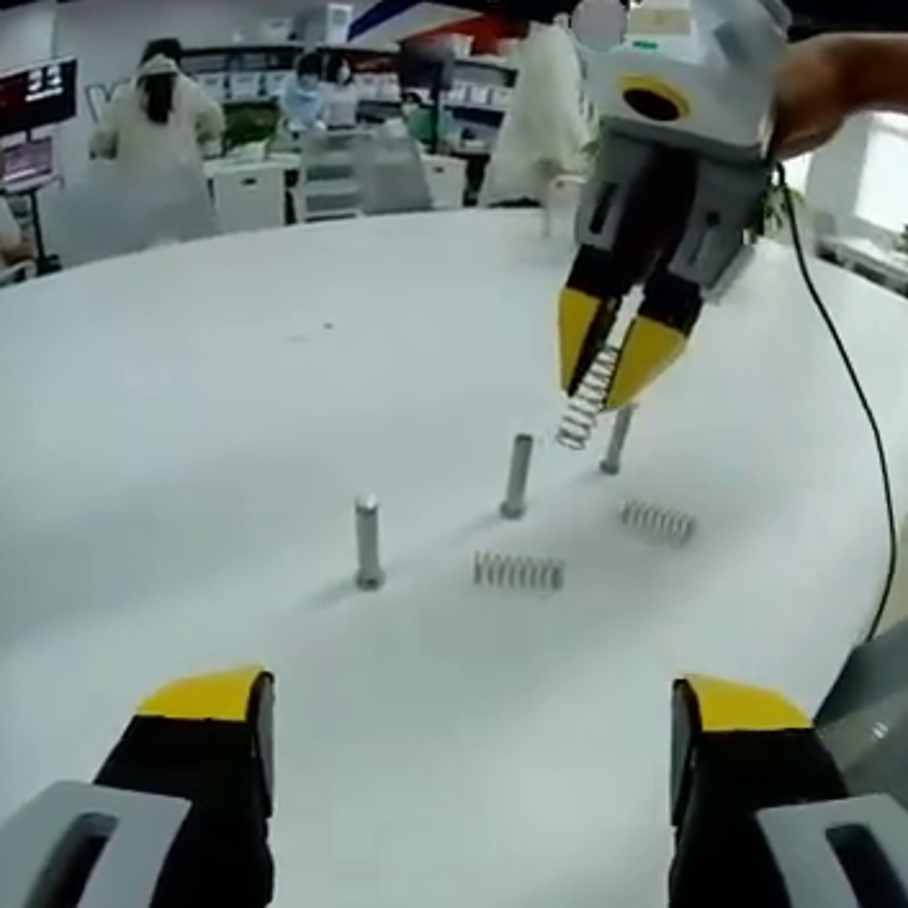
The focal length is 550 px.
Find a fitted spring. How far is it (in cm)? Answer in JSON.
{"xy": [585, 407], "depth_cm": 24.7}
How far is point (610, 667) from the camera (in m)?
0.262
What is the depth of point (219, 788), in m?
0.061
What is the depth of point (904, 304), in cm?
132.4
